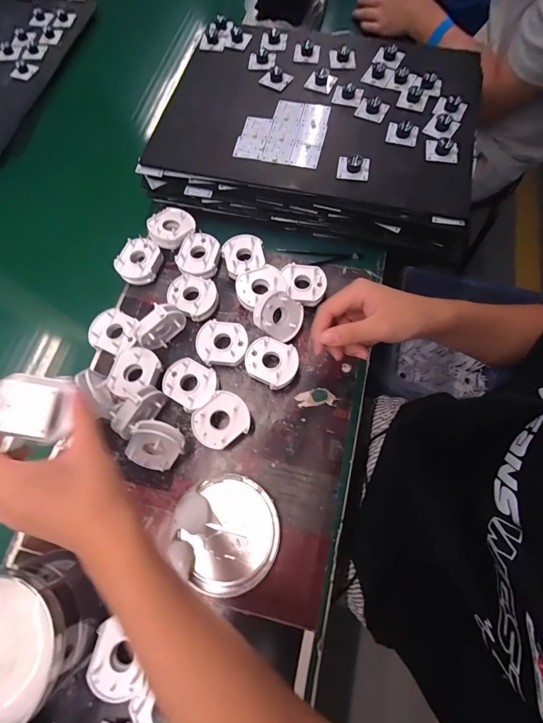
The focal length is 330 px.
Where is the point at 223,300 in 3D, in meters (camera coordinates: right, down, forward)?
(-0.074, -0.095, 0.511)

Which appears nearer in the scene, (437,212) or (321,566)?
(321,566)

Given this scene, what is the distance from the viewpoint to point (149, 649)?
23.1 cm

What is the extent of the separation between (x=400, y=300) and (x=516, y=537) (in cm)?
22.7

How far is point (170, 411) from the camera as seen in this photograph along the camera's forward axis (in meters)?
0.452

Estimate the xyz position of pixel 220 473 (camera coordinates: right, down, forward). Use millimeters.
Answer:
(-65, 144, 420)

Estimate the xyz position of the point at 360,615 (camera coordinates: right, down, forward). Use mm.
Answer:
(147, 418, 538)

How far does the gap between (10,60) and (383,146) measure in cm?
80.4

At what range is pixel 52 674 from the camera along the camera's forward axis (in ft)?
1.012

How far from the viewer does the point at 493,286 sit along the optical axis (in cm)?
94.9

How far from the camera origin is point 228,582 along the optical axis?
15.08 inches

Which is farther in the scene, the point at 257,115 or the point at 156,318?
the point at 257,115

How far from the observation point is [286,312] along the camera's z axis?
0.455 metres

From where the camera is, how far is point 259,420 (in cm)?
44.5

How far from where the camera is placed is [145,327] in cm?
43.1

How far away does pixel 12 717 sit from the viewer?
30.1 centimetres

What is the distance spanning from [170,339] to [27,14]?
874 mm

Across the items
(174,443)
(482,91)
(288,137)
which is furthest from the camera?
(482,91)

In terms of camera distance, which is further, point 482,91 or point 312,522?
point 482,91

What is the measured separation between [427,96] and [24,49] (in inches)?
32.79

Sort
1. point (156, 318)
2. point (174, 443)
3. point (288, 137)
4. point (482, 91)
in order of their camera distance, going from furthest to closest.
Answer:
1. point (482, 91)
2. point (288, 137)
3. point (156, 318)
4. point (174, 443)

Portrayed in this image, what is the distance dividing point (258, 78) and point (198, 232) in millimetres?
288

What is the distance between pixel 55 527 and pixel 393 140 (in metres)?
0.627
